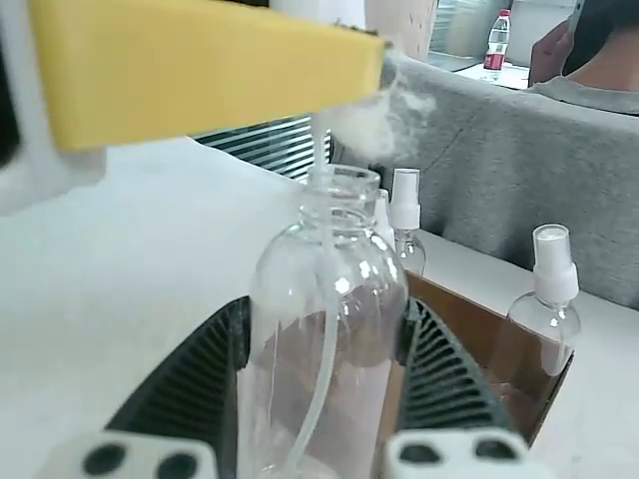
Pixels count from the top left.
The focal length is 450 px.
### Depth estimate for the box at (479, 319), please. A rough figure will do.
The camera is separated from the box at (479, 319) by 36 cm.

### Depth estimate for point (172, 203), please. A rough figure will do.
The camera is separated from point (172, 203) by 60 cm.

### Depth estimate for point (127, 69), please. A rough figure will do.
The camera is separated from point (127, 69) by 7 cm.

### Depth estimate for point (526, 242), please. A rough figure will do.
The camera is separated from point (526, 242) by 52 cm.

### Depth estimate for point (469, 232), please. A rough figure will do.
The camera is separated from point (469, 232) by 56 cm.

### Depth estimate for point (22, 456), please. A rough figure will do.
The camera is separated from point (22, 456) by 27 cm.

